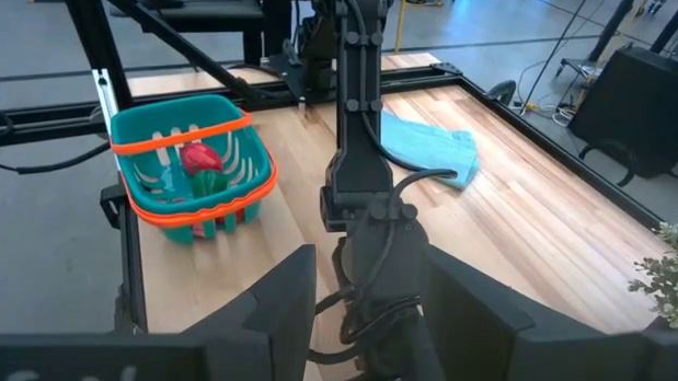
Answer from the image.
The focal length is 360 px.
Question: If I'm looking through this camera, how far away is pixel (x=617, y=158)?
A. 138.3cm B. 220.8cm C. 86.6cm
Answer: B. 220.8cm

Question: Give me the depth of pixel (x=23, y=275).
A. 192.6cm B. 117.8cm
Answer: B. 117.8cm

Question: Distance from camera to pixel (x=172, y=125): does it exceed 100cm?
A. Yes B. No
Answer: B. No

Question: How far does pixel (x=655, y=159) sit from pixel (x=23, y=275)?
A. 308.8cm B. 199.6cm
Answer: A. 308.8cm

